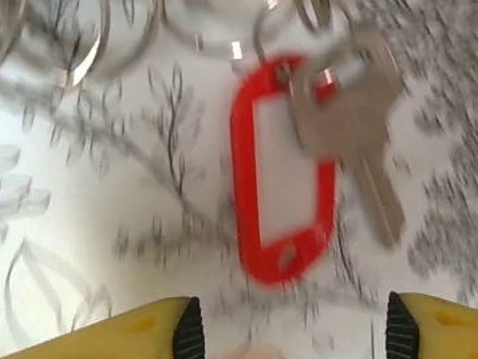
<question>Move the jaws to point at the silver key blade located at <379, 194>: how far each way? A rough figure will do.</question>
<answer>right 2 cm / up 1 cm</answer>
<question>Give the along-axis distance from the fingertip plane to the silver key blade located at <379, 194>. A rough figure will do.</question>
<answer>~3 cm</answer>
<question>Advance the TCP 4 cm along its approach direction: would it remain short of the red key? True or false?</question>
<answer>false</answer>
